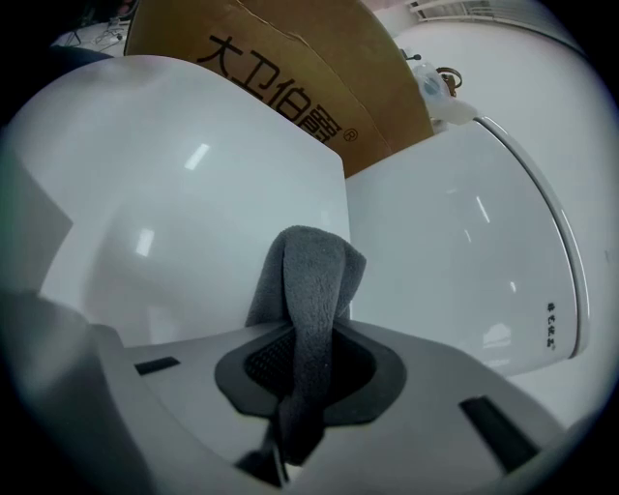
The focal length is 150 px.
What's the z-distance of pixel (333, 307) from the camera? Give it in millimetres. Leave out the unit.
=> 94
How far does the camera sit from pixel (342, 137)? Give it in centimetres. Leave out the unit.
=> 29.8
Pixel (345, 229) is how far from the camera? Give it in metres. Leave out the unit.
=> 0.188
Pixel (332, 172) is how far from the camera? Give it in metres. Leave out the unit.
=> 0.211
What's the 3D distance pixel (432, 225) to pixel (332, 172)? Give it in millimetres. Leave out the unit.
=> 159
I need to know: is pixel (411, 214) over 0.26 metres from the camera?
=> no
